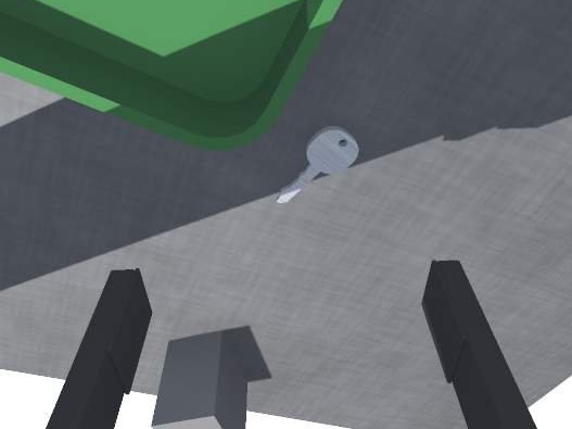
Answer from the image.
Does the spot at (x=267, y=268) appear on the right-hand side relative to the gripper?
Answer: no
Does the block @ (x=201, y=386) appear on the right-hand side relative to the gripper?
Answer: no
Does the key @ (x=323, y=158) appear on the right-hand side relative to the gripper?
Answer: yes
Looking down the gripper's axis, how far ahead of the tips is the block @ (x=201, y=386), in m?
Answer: ~0.043 metres
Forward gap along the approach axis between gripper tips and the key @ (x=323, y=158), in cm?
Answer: ~7.6 centimetres
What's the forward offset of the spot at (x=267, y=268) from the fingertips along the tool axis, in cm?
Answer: ~7.9 centimetres
